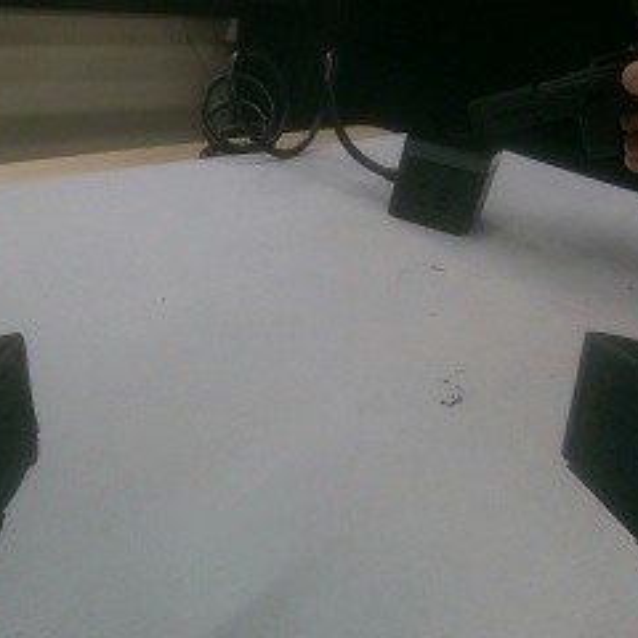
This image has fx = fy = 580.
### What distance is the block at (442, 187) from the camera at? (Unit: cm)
39.0

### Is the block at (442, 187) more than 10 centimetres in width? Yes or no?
no

